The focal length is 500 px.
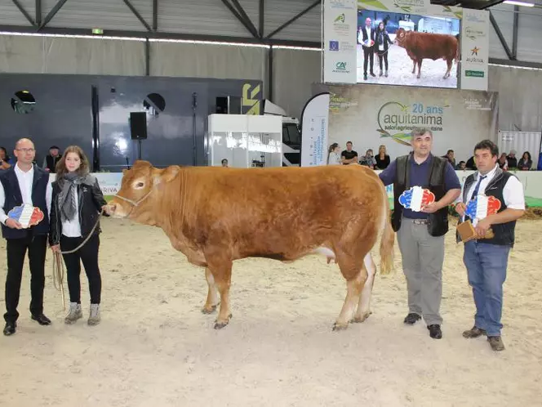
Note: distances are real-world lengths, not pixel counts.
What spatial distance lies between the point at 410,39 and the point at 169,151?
850 cm

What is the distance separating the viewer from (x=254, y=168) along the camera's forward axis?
4.33 m

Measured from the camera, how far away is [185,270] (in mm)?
6192

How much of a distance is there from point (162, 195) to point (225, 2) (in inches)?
563

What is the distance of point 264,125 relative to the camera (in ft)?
37.6

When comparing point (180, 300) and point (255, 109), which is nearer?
point (180, 300)

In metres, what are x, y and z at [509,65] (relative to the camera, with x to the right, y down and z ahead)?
(9.48, -5.46, 19.79)

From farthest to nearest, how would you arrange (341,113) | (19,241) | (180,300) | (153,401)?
(341,113)
(180,300)
(19,241)
(153,401)

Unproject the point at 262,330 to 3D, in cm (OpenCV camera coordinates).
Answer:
(-7, 107, 422)

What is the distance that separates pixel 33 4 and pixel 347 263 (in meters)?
15.2

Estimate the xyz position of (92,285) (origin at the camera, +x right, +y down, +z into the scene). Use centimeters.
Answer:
(-152, 70, 425)

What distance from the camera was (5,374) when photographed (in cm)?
334

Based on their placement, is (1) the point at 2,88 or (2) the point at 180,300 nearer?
(2) the point at 180,300

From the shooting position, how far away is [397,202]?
13.3 feet

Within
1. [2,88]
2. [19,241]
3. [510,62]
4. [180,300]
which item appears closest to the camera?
[19,241]

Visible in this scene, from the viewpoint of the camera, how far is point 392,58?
593 inches

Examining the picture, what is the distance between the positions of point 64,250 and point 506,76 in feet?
65.9

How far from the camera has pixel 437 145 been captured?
16.9 m

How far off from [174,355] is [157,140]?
8.16 m

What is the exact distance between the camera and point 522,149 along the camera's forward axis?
19.8 meters

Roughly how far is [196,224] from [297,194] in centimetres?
87

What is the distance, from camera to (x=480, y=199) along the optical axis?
11.7ft

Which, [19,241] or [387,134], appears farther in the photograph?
[387,134]
